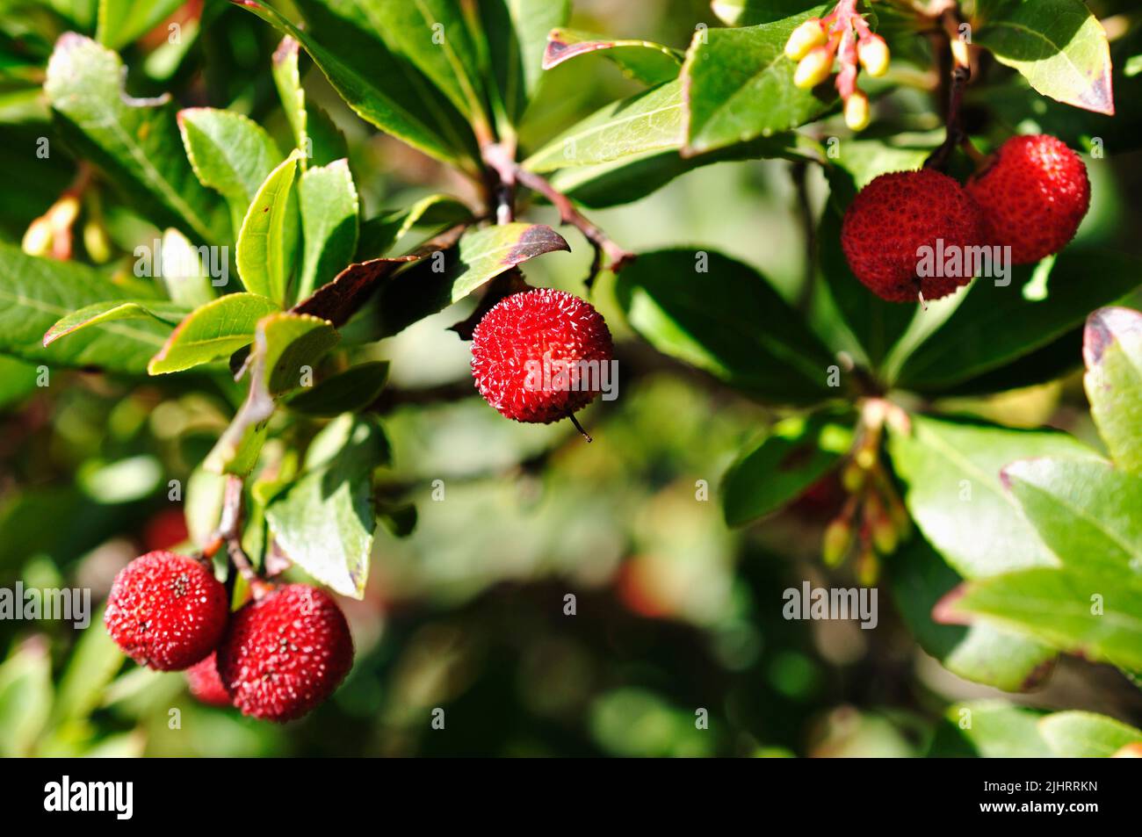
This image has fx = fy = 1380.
Prompt: Measure the width of the shaded leaf @ (726, 323) from the image. Write numbers in words.
Response: two centimetres

Prompt: How far from the cluster of red fruit @ (225, 643) is the shaded leaf @ (726, 323)? Write numbers in words.
Response: ten centimetres

Prompt: Tell me how wide the ripe red fruit @ (908, 231) is. Write numbers in words.
Response: two centimetres

Prompt: The length of the cluster of red fruit @ (225, 643) is what? Write numbers in words.
Response: four centimetres

Prompt: From the image, estimate how long the cluster of flower buds @ (867, 499) really is. Write numbers in words.
Response: three centimetres

